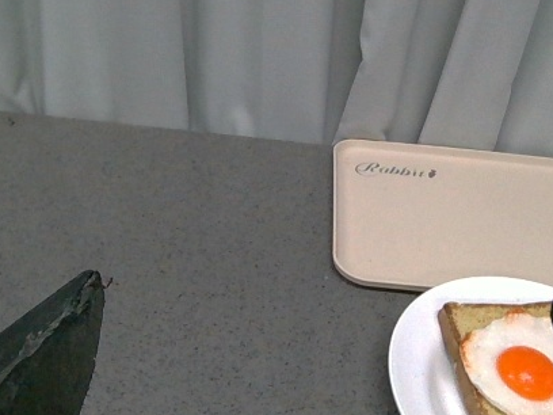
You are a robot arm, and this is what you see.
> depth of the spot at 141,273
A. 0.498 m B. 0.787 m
A.
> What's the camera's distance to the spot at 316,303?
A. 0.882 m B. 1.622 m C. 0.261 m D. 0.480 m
D.
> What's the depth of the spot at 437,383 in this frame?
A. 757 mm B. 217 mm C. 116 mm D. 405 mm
D.
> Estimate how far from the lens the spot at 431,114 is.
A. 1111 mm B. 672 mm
B.
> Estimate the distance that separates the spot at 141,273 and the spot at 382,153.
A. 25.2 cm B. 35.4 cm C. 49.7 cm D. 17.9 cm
B.
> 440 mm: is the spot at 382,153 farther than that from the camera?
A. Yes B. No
A.
